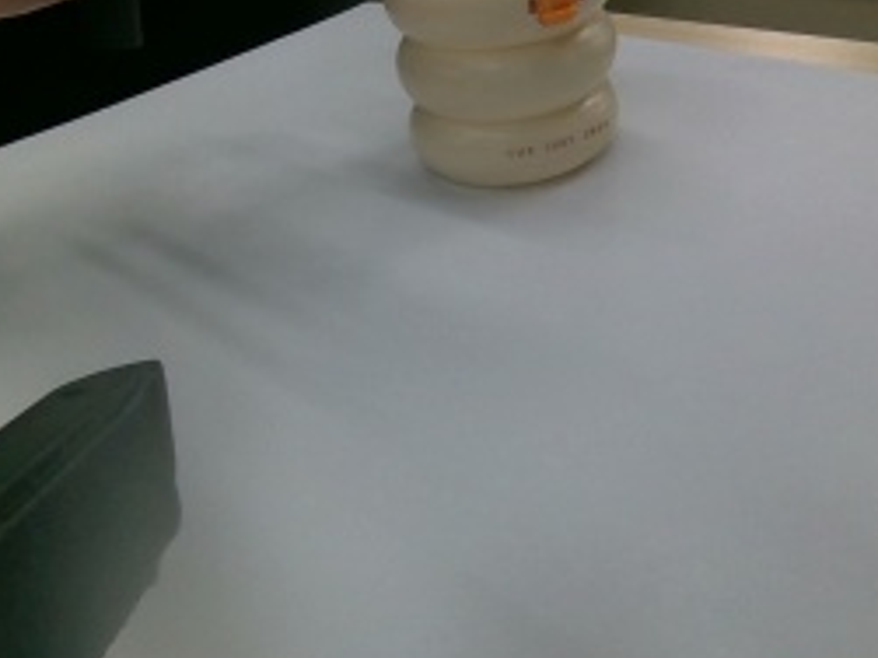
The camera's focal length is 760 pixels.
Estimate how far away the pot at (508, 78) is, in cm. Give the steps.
True size ≈ 9.7 cm
Opposite edges: (395, 57), (612, 48)
Apparent size = sqrt((612 - 395)^2 + (57 - 48)^2) = 217 px
Depth = focal length * true size / apparent size = 760 * 9.7 / 217 = 34.0 cm
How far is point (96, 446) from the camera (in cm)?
7.2
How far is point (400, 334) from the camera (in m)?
0.28
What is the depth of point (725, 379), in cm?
23.6
